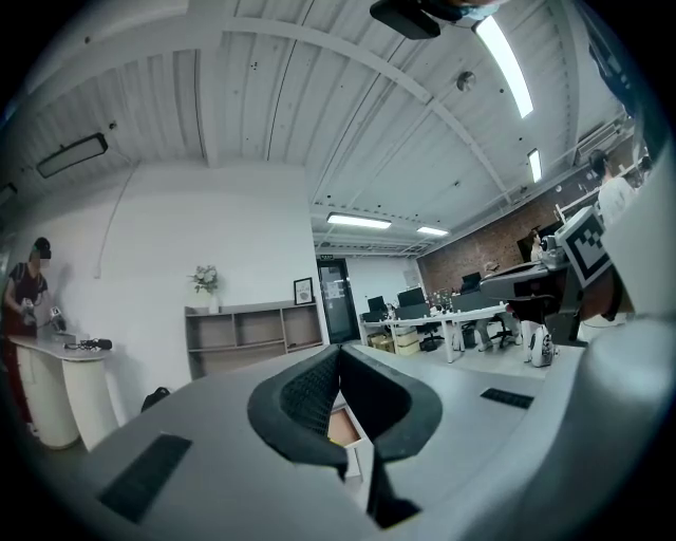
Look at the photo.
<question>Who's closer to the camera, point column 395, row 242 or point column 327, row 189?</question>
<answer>The closer one is point column 327, row 189.</answer>
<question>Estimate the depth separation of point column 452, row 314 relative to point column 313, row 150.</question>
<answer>Point column 452, row 314 sits 1.5 ft further back.</answer>
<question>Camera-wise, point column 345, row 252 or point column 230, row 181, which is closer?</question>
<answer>point column 230, row 181</answer>
